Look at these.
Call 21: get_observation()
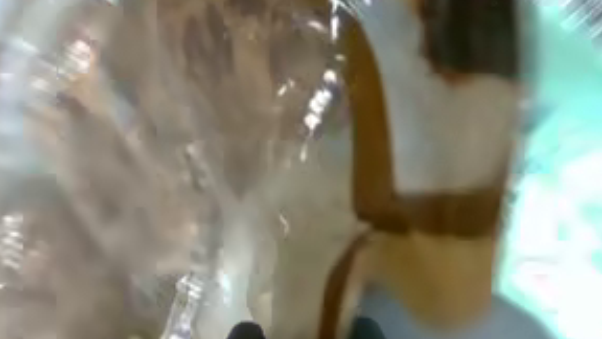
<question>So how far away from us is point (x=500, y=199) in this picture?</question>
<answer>approx. 13.3 centimetres</answer>
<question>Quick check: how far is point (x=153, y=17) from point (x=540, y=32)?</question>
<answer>approx. 7.7 centimetres</answer>
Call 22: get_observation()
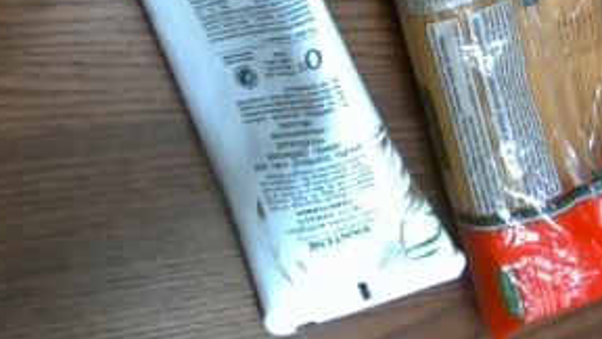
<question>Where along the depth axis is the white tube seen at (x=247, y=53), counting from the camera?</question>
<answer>approx. 20.0 centimetres</answer>
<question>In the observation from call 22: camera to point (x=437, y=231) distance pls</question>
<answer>approx. 23.8 centimetres</answer>
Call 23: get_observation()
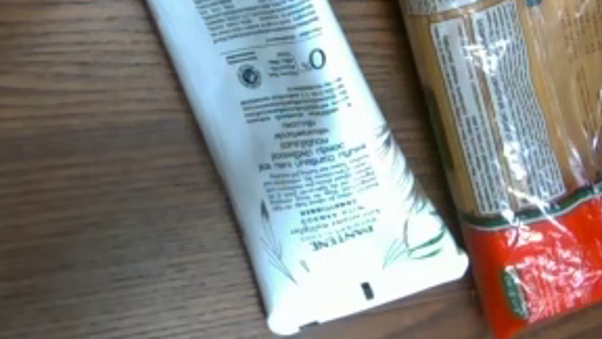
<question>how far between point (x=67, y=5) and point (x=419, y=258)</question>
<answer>approx. 14.4 centimetres</answer>
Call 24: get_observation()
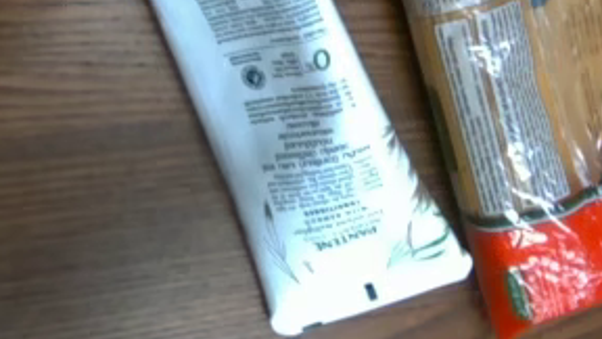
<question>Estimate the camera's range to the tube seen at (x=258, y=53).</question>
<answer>approx. 20.3 centimetres</answer>
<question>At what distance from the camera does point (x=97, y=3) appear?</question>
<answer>approx. 21.3 centimetres</answer>
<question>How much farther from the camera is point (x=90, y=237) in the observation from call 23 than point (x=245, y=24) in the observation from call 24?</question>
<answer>3.6 centimetres</answer>
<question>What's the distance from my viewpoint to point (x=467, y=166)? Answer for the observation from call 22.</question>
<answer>approx. 24.3 centimetres</answer>
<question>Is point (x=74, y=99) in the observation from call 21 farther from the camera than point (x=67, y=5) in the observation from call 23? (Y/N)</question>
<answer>N</answer>
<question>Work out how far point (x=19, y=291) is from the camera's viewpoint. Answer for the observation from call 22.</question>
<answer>approx. 23.1 centimetres</answer>
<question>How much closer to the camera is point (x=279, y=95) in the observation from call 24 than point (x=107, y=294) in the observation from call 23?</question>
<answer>3.3 centimetres</answer>
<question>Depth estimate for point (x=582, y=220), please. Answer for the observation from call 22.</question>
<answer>approx. 25.4 centimetres</answer>
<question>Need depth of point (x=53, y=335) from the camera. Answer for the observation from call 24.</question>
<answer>approx. 23.9 centimetres</answer>
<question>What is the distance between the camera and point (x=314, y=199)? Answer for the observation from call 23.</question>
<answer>approx. 22.0 centimetres</answer>
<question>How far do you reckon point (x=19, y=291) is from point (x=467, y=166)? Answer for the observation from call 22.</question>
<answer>approx. 16.0 centimetres</answer>
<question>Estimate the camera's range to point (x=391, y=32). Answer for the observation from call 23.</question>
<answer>approx. 25.2 centimetres</answer>
